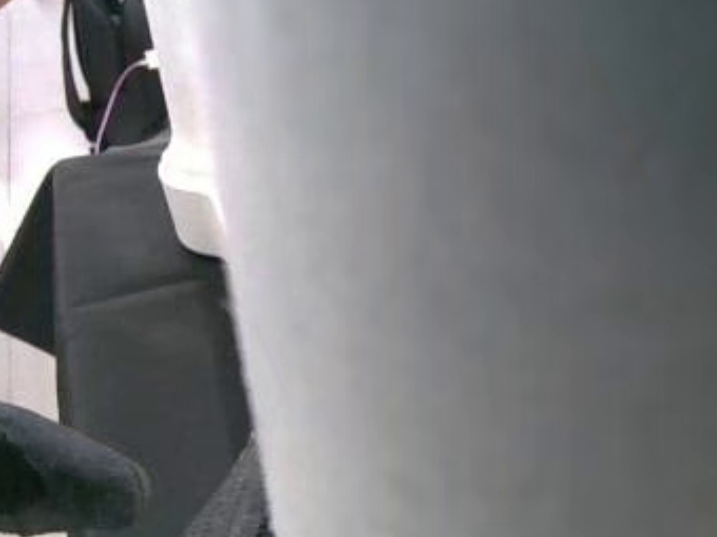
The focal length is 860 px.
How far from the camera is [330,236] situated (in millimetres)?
49

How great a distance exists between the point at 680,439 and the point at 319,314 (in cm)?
2.2

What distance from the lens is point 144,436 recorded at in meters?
0.33

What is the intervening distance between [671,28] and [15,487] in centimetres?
16.5

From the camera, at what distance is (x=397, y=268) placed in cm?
4.7

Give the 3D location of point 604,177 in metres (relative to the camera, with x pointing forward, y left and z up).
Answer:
(0.042, -0.012, 0.005)

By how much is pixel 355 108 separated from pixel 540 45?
1.0cm

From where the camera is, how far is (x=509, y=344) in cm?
4.7

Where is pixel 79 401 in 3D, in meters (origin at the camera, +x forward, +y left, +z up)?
(0.353, 0.110, -0.053)

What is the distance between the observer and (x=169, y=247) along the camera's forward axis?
0.44 meters

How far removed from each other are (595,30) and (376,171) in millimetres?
13

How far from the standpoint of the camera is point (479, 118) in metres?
0.04

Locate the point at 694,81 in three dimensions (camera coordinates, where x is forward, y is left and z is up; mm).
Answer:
(39, -16, 9)

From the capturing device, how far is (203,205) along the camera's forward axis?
41.3 cm

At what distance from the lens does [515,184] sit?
0.04m

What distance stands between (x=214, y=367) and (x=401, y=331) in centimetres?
32.0

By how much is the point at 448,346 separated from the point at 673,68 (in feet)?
0.06

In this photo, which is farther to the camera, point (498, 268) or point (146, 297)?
point (146, 297)

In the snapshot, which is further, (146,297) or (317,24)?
(146,297)

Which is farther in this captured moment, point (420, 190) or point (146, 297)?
point (146, 297)

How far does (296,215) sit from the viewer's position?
50 millimetres
